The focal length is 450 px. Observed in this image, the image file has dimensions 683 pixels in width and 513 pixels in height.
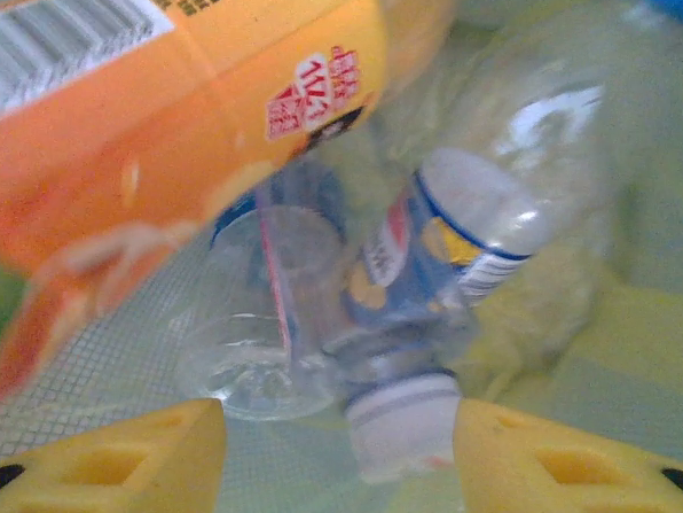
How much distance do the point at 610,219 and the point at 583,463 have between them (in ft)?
0.705

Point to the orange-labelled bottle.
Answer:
[140, 129]

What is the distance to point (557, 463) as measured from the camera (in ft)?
0.234

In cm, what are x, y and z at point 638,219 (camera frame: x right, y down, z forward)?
(16.2, -2.0, 24.3)

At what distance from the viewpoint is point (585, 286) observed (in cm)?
25.2

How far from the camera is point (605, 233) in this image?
24.8 centimetres

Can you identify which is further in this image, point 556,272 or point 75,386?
point 75,386

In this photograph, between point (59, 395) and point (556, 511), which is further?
point (59, 395)

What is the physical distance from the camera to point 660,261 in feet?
0.795

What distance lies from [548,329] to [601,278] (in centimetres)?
4.1

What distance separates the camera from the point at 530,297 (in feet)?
0.851

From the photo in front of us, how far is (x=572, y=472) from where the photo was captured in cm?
7.2

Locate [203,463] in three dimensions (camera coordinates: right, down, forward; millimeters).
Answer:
(-25, 38, 82)

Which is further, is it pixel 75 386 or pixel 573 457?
pixel 75 386

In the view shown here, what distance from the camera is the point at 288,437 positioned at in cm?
24.8

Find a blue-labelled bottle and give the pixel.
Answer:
(454,238)

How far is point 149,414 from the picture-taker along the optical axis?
82 millimetres

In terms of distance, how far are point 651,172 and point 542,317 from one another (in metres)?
0.097
